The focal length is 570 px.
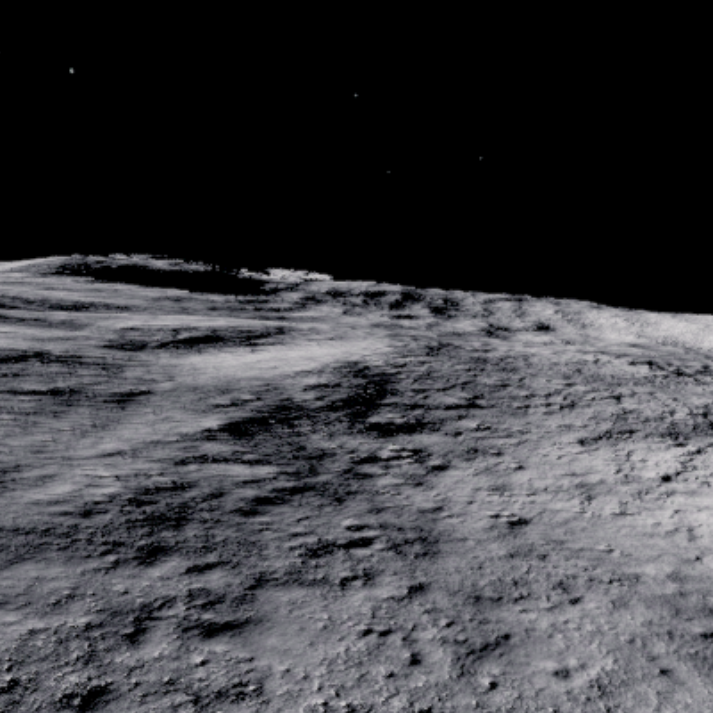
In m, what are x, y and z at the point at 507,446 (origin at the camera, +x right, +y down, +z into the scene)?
(6.00, 3.52, 23.90)

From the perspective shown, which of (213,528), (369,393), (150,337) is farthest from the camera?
(150,337)

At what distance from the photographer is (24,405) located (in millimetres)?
20064

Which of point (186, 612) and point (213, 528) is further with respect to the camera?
point (213, 528)

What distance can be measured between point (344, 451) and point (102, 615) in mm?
12344

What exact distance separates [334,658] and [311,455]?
36.4 feet

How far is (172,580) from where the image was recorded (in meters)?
10.2

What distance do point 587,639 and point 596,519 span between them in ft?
22.9

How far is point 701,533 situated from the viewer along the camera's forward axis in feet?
55.4

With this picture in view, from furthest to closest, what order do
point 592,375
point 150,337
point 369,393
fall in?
1. point 150,337
2. point 592,375
3. point 369,393

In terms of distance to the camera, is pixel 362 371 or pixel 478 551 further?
pixel 362 371

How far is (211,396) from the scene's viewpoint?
25762 millimetres

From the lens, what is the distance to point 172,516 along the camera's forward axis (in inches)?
511

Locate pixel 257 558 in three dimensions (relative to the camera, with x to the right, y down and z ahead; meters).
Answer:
(-1.98, 3.92, 11.64)

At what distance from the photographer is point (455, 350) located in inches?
1940

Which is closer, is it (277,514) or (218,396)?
(277,514)

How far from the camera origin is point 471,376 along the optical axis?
36740mm

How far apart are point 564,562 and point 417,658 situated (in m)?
6.01

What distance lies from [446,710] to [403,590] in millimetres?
3177

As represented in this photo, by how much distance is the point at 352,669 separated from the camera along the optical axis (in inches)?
341

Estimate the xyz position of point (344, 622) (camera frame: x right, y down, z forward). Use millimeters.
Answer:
(-226, 4283, 9846)

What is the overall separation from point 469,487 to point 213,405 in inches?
450

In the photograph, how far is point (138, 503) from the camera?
13.3 metres
